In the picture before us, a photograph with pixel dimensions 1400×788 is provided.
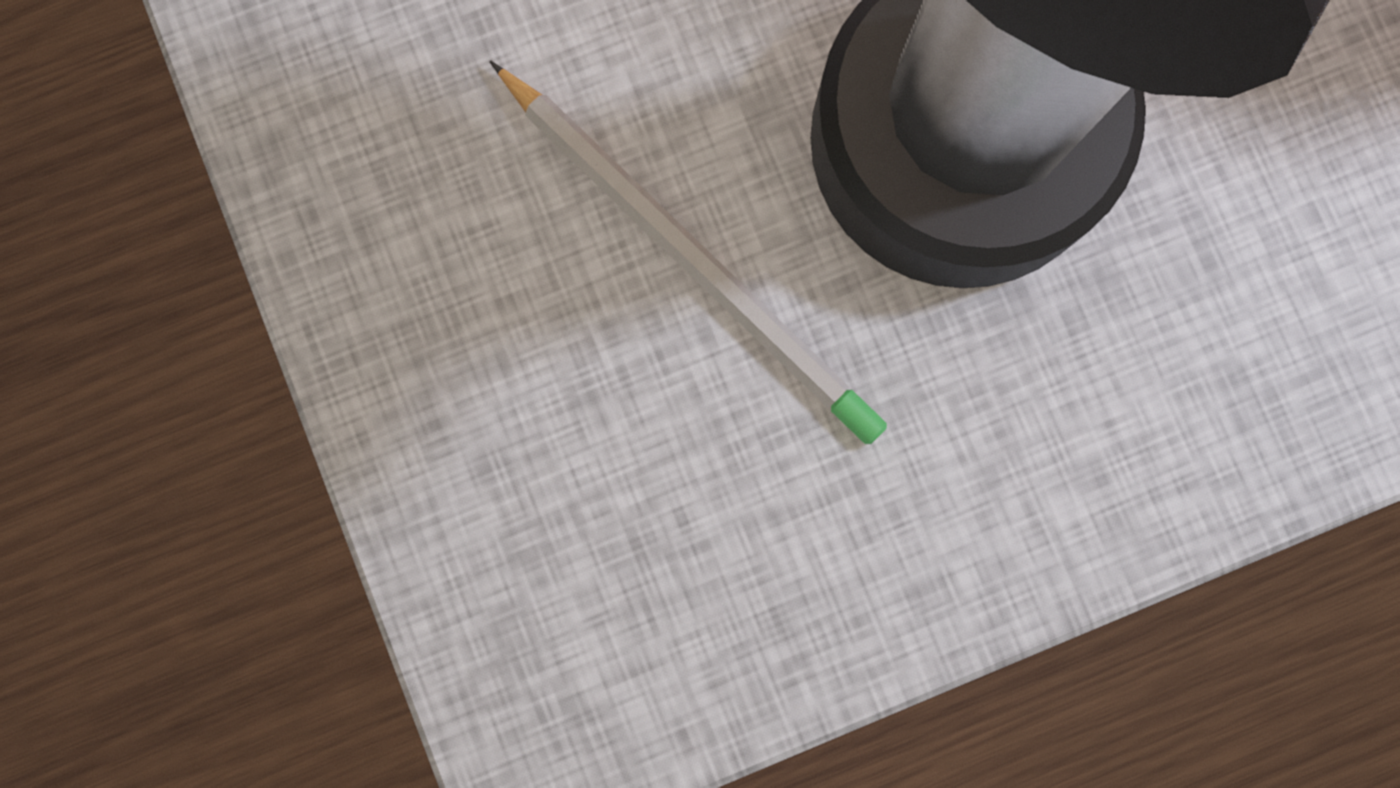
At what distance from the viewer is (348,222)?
35.8 centimetres

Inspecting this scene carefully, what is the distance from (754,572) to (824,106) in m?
0.121

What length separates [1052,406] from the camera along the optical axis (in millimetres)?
353

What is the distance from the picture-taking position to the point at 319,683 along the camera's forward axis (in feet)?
3.466

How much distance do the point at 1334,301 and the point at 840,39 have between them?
0.152 m

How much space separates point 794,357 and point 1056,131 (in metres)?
0.099

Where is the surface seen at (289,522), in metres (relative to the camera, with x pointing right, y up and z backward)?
(-0.333, -0.104, -1.071)

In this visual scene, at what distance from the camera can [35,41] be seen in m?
1.116

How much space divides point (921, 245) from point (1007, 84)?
0.242 ft

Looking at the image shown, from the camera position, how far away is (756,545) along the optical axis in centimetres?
34.8

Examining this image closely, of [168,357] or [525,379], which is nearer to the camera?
[525,379]

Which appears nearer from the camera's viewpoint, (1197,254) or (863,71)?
(863,71)

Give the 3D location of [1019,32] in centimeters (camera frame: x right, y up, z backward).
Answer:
(5.1, 5.8, -21.1)

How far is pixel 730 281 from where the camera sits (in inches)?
13.73

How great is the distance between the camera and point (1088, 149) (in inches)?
12.78

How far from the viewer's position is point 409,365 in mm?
354

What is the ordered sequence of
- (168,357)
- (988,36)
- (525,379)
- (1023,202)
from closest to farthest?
(988,36) → (1023,202) → (525,379) → (168,357)

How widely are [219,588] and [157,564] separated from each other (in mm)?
54

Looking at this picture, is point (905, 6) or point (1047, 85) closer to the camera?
point (1047, 85)

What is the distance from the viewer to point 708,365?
1.161 feet

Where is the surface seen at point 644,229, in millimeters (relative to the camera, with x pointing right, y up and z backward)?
(-15, 44, -353)

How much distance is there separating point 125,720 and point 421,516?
0.834 m

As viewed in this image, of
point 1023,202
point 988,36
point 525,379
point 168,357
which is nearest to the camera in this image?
point 988,36
